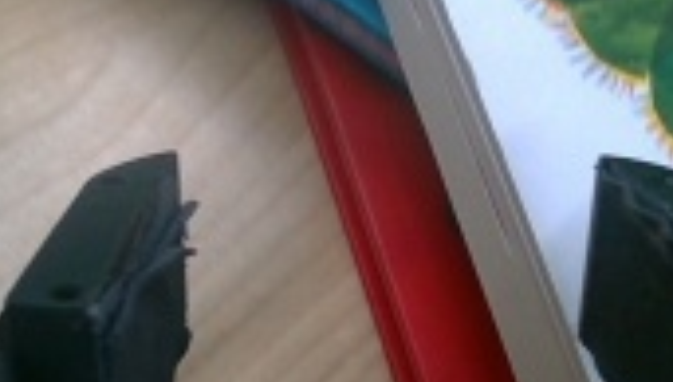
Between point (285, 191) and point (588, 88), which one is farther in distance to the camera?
point (285, 191)

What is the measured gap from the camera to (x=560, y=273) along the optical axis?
0.102 metres

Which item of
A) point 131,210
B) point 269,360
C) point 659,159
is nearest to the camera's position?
point 131,210

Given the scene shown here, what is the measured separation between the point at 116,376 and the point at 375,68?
3.78 inches

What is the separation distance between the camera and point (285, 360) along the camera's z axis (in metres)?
0.144

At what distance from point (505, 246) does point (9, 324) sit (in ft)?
0.201

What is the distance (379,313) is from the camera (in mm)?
148

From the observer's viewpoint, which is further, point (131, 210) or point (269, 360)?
point (269, 360)

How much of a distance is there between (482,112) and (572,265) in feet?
0.071

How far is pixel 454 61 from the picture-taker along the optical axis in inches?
4.45

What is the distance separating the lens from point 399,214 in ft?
0.485

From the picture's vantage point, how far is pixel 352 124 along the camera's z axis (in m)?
0.151

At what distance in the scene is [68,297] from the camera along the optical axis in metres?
0.070

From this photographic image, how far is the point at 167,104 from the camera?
153 mm

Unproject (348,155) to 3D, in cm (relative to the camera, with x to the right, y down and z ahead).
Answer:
(0.2, -0.6, 14.9)

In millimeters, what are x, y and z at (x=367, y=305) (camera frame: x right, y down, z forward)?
(5, 20, 152)

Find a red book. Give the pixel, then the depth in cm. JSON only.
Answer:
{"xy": [395, 289], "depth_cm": 14.4}
